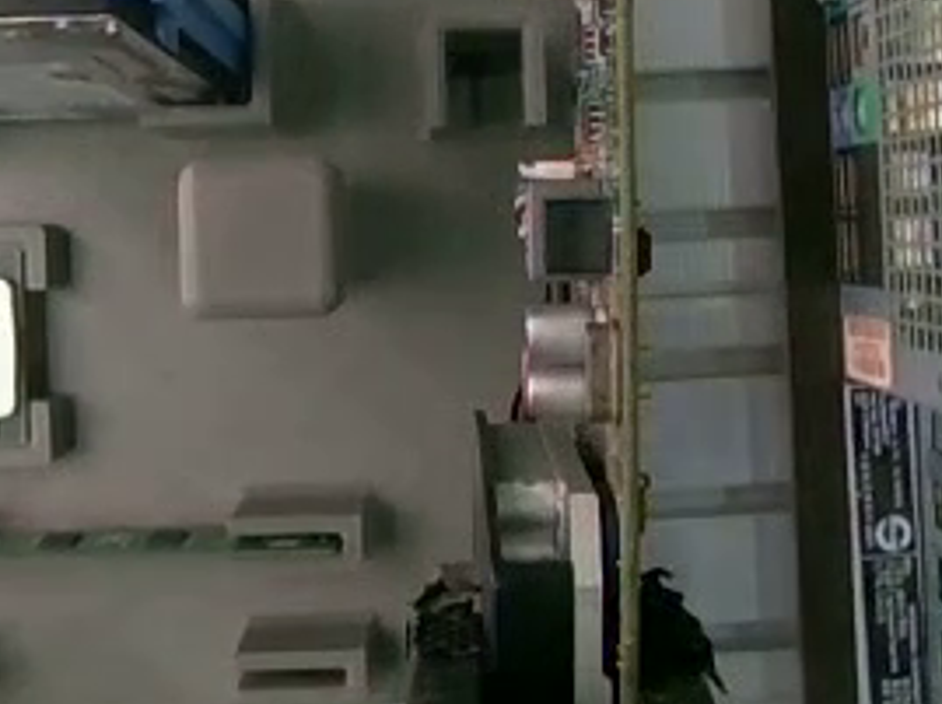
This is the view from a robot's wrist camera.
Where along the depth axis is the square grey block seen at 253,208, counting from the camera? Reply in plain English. 9.9 inches, roughly.
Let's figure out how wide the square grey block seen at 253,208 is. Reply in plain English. Close to 1.1 inches.
